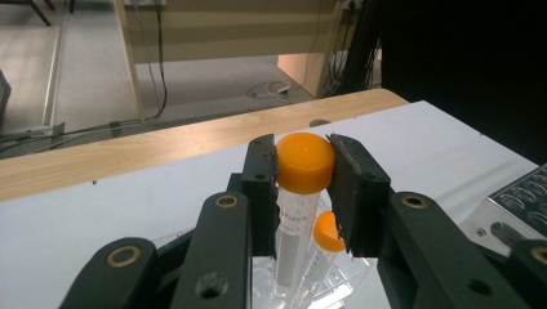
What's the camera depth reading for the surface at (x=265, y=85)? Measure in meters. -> roughly 2.08 m
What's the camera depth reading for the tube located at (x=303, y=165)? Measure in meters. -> roughly 0.10 m
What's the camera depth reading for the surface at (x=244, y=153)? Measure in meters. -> roughly 0.38 m
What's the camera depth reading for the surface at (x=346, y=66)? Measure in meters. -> roughly 1.54 m
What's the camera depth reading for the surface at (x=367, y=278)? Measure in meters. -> roughly 0.26 m
